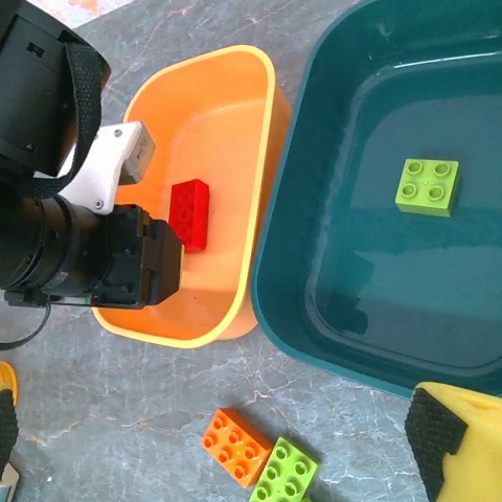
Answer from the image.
Question: Keeping the orange brick at [231, 439] visible while masking the green brick at [429, 182], from which side of the image should a card slide in: left or right?
A. left
B. right
Answer: B

Question: If the orange brick at [231, 439] should be pushed toward the green brick at [429, 182], do the fingers go on its left or right side in the camera image?
A. right
B. left
Answer: B

